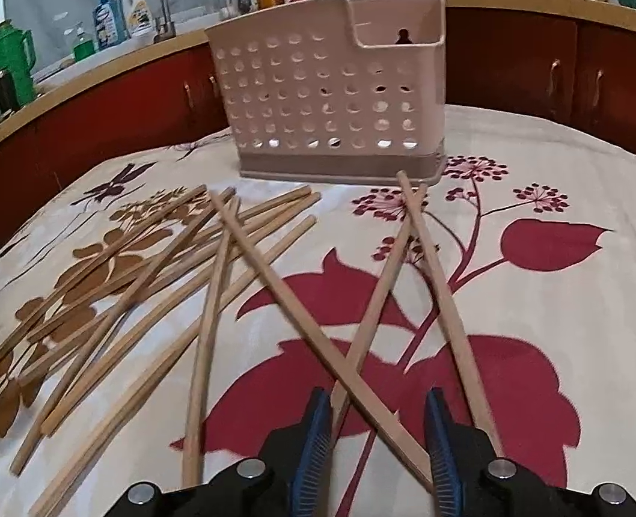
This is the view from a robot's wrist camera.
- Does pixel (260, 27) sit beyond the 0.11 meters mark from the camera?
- Yes.
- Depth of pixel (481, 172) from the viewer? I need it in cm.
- 27.2 centimeters from the camera.
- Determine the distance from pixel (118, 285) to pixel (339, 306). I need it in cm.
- The distance is about 16.0 centimeters.
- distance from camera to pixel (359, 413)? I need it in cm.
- Pixel (359, 413) sits about 12.9 centimeters away.
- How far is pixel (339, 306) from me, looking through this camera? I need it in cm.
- The depth is 17.8 centimeters.
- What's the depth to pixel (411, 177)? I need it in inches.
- Estimated at 10.5 inches.
